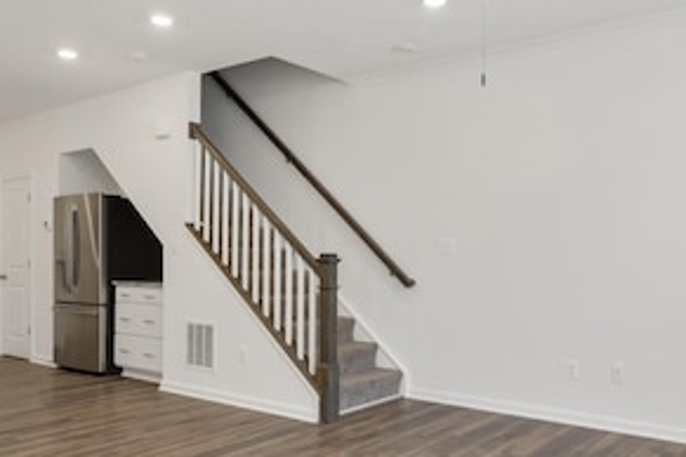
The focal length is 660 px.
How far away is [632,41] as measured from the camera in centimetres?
451

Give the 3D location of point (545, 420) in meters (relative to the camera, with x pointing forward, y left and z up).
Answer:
(4.73, -1.52, -1.44)

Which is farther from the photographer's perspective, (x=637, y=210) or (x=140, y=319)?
(x=140, y=319)

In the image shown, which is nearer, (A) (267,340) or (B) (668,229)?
(B) (668,229)

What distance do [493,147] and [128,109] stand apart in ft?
11.9

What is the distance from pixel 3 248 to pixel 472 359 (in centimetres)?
610

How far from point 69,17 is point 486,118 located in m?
3.11

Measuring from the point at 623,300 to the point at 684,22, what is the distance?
1.89 meters

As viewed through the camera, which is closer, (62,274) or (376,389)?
(376,389)

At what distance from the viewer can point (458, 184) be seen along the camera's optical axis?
539 cm

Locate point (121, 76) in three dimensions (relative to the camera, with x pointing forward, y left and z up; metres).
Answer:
(6.27, 2.01, 1.37)

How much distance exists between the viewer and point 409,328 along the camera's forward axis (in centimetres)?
566

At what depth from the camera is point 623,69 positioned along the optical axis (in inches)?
179

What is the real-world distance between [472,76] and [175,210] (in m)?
2.85

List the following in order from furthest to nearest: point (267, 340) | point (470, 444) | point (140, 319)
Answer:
point (140, 319), point (267, 340), point (470, 444)

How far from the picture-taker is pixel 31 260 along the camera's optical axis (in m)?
7.88

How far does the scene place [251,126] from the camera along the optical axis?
696cm

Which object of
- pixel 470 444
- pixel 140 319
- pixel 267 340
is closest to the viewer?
pixel 470 444

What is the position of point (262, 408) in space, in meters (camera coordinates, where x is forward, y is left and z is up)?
(5.17, 0.62, -1.44)

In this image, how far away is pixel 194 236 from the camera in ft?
19.1

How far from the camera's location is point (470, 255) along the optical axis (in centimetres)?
530

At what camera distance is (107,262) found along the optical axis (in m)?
6.90

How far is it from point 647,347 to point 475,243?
1.53 metres
